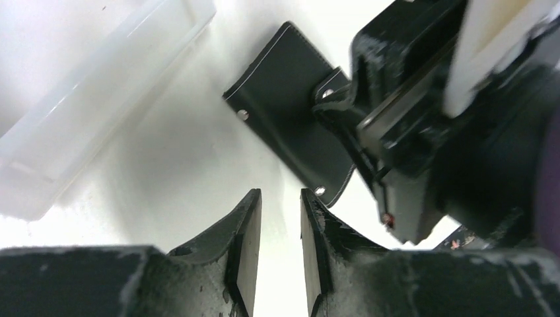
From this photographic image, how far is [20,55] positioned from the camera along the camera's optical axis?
4.90 inches

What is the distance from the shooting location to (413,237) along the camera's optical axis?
114 millimetres

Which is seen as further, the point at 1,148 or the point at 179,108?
the point at 179,108

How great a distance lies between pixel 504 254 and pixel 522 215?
0.056 meters

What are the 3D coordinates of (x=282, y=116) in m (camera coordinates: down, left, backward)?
(-0.028, 0.001, -0.185)

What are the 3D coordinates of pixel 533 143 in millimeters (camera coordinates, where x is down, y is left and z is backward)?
(-4, -64, -73)

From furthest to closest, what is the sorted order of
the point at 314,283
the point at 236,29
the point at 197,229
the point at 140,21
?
the point at 236,29 → the point at 197,229 → the point at 140,21 → the point at 314,283

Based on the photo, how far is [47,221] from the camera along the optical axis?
0.124 metres

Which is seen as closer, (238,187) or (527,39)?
(527,39)

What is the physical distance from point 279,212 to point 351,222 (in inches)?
2.60

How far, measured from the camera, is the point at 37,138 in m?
0.097

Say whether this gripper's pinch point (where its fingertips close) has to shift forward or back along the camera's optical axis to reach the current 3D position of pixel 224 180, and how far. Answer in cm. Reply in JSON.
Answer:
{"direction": "forward", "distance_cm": 2.0}

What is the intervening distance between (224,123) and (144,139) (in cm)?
4.5

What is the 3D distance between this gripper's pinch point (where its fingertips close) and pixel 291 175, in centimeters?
4.7

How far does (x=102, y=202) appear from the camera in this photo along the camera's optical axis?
0.136 metres

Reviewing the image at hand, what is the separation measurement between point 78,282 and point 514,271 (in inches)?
1.87

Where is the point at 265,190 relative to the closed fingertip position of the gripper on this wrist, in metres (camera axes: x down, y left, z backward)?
(0.001, 0.010, -0.034)

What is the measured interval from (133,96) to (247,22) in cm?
9.8

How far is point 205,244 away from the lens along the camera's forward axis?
7.9 cm

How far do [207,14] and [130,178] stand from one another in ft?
0.299

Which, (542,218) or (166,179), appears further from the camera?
(166,179)

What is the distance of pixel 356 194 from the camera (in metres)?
0.226

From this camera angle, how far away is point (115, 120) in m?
0.125

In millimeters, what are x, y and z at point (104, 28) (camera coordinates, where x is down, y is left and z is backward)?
(-66, 91, -142)

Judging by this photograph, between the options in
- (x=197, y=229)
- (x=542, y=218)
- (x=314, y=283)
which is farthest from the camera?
(x=197, y=229)

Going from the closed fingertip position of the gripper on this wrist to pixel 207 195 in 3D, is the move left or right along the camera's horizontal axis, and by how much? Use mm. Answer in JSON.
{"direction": "left", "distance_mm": 42}

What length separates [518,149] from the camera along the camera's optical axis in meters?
0.075
